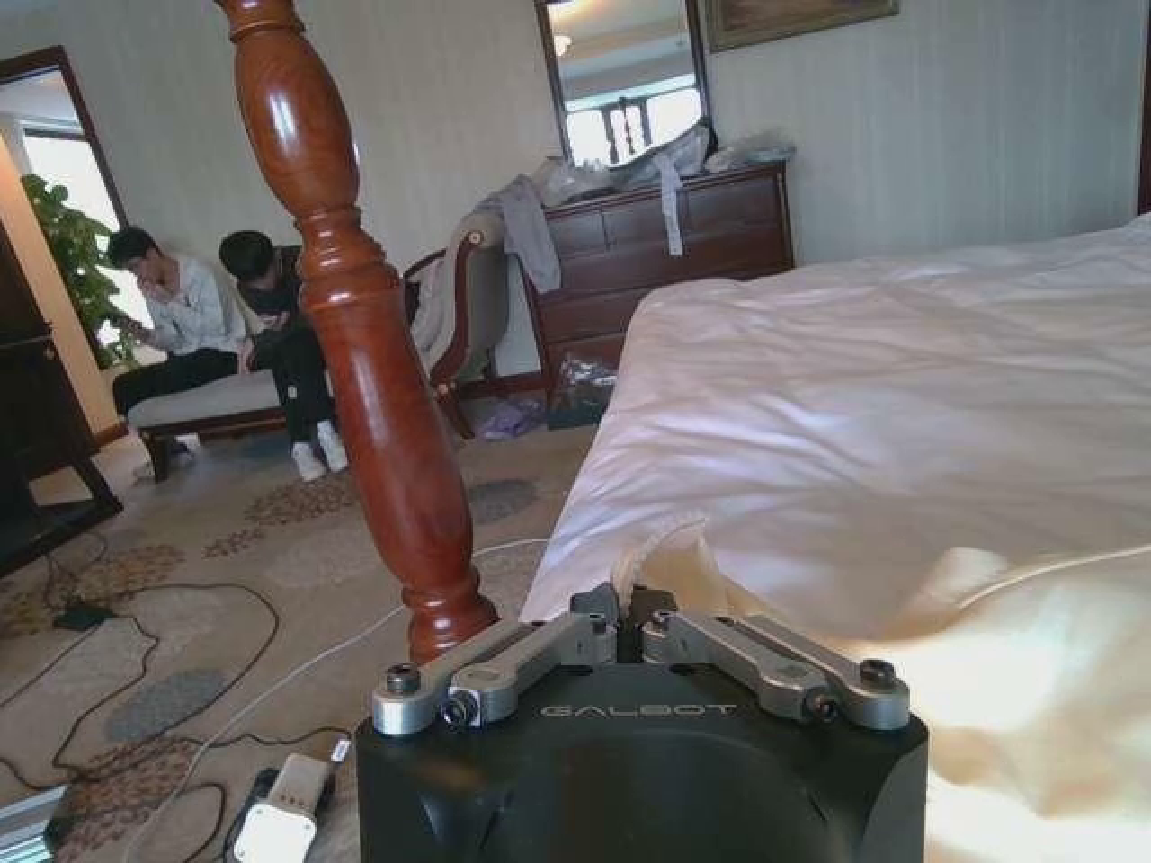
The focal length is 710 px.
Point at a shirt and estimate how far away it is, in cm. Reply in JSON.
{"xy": [202, 319], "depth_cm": 348.7}
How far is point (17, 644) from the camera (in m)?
1.98
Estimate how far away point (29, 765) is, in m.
1.44
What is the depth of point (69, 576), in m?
2.40
